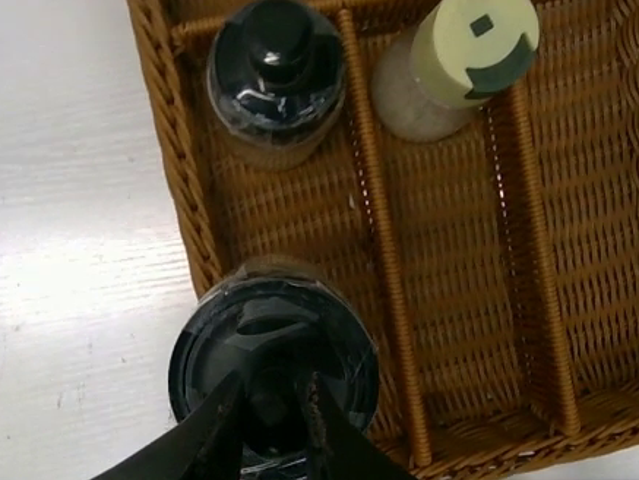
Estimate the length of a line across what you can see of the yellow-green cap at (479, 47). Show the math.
True size ≈ 4.6 cm
Opposite edges: (437, 5), (514, 82)
Size in pixels = √((514 − 437)² + (82 − 5)²) = 109 px
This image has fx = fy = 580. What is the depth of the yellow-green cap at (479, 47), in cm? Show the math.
Distance from the camera = focal length × true size / size in pixels = 580 × 4.6 / 109 = 24.5 cm
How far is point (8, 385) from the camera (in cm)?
36.7
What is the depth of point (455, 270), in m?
0.37
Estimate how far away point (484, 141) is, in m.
0.35
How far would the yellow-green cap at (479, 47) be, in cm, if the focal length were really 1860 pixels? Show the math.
Distance from the camera = focal length × true size / size in pixels = 1860 × 4.6 / 109 = 78.5 cm
